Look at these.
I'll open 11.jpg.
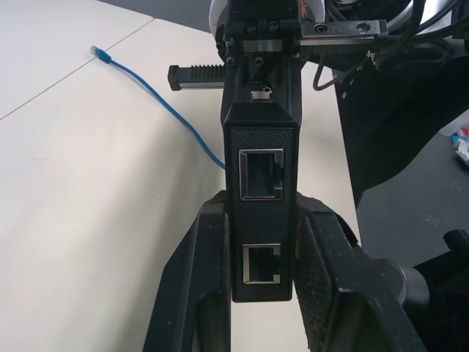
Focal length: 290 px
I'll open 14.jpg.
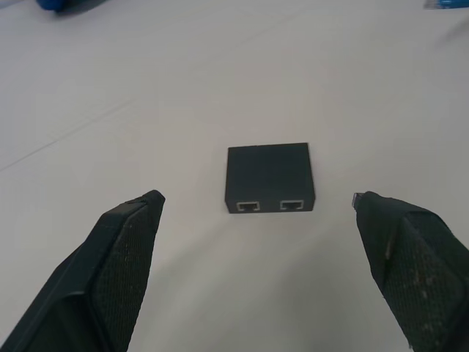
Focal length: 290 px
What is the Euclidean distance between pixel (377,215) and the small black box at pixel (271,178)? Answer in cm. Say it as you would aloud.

Nine centimetres.

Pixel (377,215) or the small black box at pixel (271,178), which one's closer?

Pixel (377,215).

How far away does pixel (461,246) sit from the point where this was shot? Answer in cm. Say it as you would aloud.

Six centimetres.

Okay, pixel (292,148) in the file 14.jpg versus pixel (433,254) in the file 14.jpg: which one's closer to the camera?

Pixel (433,254) in the file 14.jpg.

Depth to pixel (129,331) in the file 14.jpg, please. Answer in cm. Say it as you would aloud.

Seven centimetres.

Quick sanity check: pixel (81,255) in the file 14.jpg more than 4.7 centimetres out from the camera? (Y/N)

Y.

